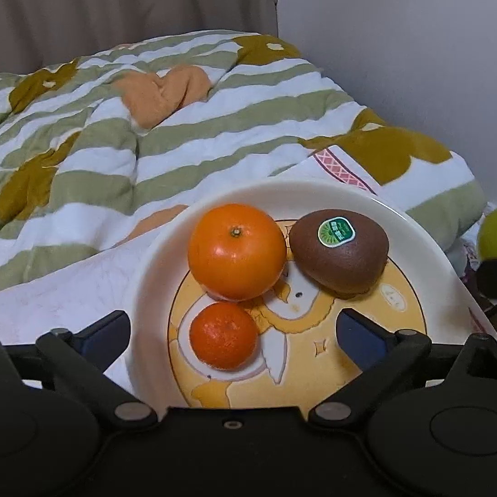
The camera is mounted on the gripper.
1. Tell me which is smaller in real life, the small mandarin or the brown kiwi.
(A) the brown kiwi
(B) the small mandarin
B
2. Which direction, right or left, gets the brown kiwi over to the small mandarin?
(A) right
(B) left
B
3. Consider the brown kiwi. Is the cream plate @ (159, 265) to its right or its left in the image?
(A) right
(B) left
B
